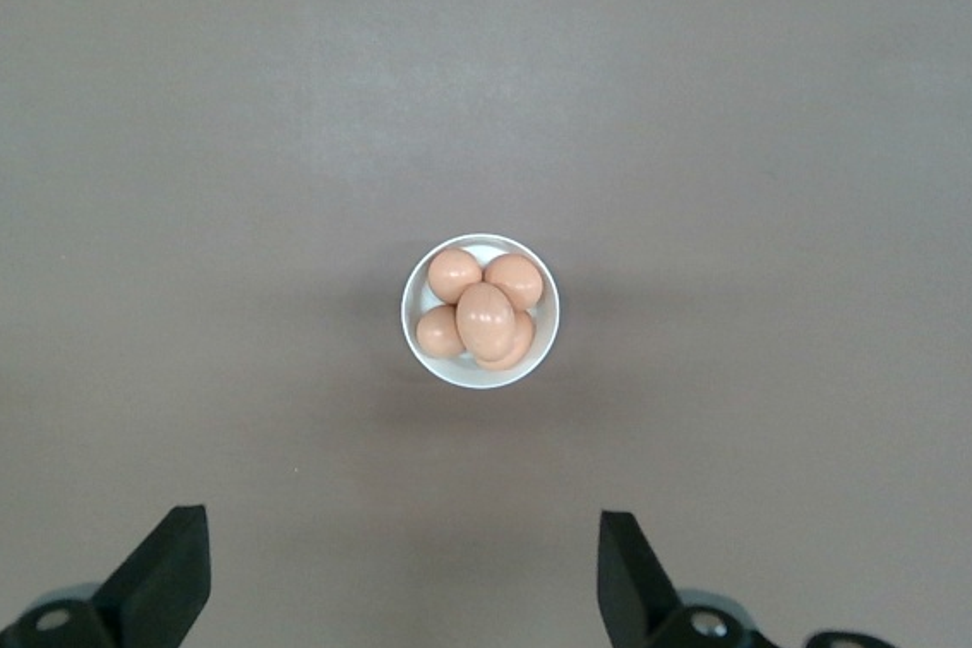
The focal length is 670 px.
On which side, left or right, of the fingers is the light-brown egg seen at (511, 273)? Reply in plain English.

For the light-brown egg seen at (511, 273), it's right.

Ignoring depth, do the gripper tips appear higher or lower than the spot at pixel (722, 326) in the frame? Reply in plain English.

In the frame, the gripper tips appear lower than the spot at pixel (722, 326).

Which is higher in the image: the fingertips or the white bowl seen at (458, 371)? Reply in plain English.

The white bowl seen at (458, 371) is higher in the image.

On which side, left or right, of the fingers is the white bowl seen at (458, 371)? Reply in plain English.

For the white bowl, it's right.

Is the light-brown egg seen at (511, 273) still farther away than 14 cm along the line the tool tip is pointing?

yes

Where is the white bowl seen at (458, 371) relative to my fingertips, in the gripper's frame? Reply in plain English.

It's 1.8 cm to the right, 4.9 cm down and 34.9 cm forward in the gripper's frame.

